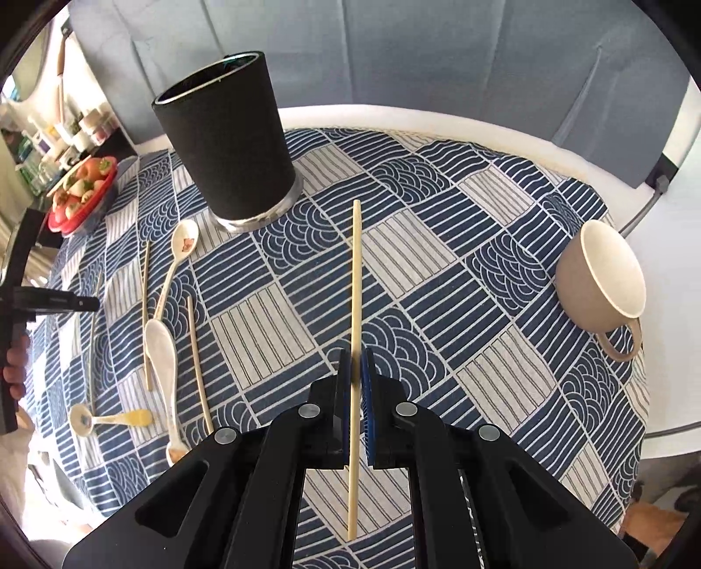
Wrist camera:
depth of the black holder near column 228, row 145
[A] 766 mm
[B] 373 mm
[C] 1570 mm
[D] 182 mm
[D] 182 mm
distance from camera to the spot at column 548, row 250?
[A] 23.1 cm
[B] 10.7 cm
[A] 23.1 cm
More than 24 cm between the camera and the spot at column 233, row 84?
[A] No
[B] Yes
[A] No
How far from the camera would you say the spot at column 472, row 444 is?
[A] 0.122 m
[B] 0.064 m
[B] 0.064 m
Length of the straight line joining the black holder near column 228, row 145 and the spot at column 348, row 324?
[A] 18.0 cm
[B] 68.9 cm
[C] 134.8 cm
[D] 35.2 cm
[A] 18.0 cm
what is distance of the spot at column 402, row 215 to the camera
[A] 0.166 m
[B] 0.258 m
[B] 0.258 m
